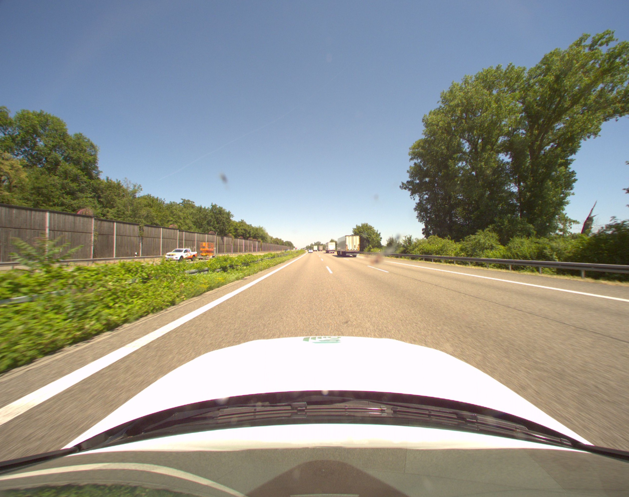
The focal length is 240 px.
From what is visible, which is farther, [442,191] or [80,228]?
[442,191]

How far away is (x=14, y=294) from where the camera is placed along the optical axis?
4186mm

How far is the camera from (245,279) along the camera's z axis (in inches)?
483

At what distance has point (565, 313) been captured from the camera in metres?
5.30

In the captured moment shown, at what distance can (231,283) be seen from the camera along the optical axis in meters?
11.1

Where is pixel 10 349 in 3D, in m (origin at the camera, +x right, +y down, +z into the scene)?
(-4.13, 1.35, 3.15)

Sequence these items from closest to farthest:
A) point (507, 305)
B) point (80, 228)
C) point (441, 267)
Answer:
point (507, 305)
point (441, 267)
point (80, 228)

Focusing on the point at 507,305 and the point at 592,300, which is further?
the point at 592,300

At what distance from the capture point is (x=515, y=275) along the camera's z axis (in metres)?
12.2

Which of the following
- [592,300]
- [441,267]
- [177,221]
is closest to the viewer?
[592,300]

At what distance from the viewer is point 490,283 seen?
9.78 meters

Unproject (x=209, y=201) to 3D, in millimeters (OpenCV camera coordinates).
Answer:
(-28987, -11876, 62112)

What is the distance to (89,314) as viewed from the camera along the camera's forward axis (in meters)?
4.49

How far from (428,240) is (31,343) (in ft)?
114

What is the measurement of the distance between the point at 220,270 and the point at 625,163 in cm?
2154

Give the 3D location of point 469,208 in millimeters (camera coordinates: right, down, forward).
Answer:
(34549, -8717, 54143)

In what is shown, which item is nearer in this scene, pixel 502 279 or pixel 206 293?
pixel 206 293

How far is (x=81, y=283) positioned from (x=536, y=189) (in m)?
59.4

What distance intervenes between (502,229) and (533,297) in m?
42.3

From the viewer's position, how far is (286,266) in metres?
21.3

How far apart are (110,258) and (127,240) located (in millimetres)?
3207

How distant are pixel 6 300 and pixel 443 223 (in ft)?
203

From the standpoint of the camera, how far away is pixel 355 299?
7.07 meters
